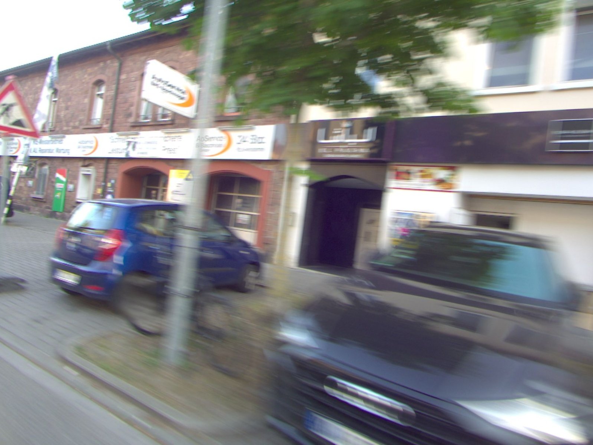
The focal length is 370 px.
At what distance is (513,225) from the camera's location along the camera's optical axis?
9538 mm

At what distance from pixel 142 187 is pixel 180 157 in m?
4.21

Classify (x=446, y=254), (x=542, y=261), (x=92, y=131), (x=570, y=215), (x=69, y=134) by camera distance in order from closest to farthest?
(x=542, y=261), (x=446, y=254), (x=570, y=215), (x=92, y=131), (x=69, y=134)

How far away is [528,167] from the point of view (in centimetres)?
725

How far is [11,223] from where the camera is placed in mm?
15075

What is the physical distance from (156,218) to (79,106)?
1597 centimetres

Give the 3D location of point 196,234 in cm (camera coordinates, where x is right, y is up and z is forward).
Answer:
(-95, -11, 358)

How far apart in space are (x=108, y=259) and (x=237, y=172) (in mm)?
7363

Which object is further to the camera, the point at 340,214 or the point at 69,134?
the point at 69,134

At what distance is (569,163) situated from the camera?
22.1ft

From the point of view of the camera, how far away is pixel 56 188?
18.6 meters

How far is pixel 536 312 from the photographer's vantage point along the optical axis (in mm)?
2432

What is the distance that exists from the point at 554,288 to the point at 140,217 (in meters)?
4.99

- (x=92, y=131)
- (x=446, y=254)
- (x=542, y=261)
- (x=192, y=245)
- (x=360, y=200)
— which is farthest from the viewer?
(x=92, y=131)

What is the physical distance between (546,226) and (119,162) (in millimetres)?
15341

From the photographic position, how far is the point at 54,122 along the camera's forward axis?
19.4 m

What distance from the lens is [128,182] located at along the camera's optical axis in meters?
15.9

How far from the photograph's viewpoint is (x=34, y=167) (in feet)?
66.6

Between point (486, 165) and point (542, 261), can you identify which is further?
point (486, 165)

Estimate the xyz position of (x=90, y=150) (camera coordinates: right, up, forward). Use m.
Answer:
(-9.08, 3.05, 16.80)

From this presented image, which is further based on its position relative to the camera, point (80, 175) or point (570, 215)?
point (80, 175)

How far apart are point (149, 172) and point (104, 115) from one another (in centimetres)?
364

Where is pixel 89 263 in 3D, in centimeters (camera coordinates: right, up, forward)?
(-266, -51, 487)
